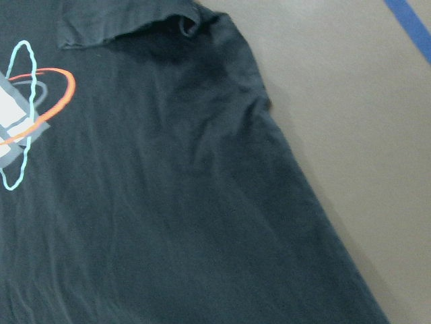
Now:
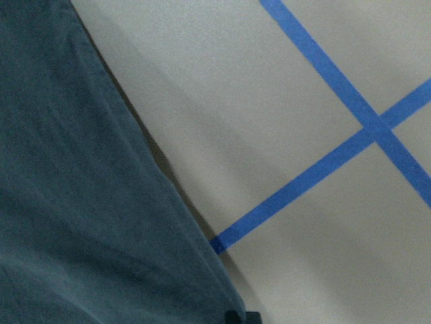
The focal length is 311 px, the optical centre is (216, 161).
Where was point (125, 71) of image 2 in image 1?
[382, 286]
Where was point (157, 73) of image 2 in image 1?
[422, 300]
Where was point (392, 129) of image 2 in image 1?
out of view
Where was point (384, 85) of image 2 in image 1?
out of view
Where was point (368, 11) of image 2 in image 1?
out of view
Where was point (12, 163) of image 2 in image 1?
out of view
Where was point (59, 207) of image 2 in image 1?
out of view
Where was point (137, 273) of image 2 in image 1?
out of view
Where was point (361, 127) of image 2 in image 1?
out of view
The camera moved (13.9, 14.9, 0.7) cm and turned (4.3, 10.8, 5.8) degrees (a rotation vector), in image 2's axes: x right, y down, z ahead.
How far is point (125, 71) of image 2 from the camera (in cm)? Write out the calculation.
Same point in image 1: (382, 286)
Lens distortion: small
Corrected for the turn = (382, 286) rotated by (-4.3, -10.8, -5.8) degrees = (328, 289)
Parallax in y = 289 - 71 = 218 px
Pixels from centre = 289 - 161 = 128 px
Depth = (focal length * move down - pixels from centre * move ahead) / parallax = (311 * 14.9 - 128 * 0.7) / 218 = (4633.9 - 89.6) / 218 = 4544.3 / 218 = 20.8 cm
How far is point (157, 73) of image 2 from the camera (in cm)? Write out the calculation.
Same point in image 1: (422, 300)
Lens distortion: small
Corrected for the turn = (422, 300) rotated by (-4.3, -10.8, -5.8) degrees = (364, 295)
Parallax in y = 295 - 73 = 222 px
Pixels from centre = 295 - 161 = 134 px
Depth = (focal length * move down - pixels from centre * move ahead) / parallax = (311 * 14.9 - 134 * 0.7) / 222 = (4633.9 - 93.8) / 222 = 4540.1 / 222 = 20.5 cm
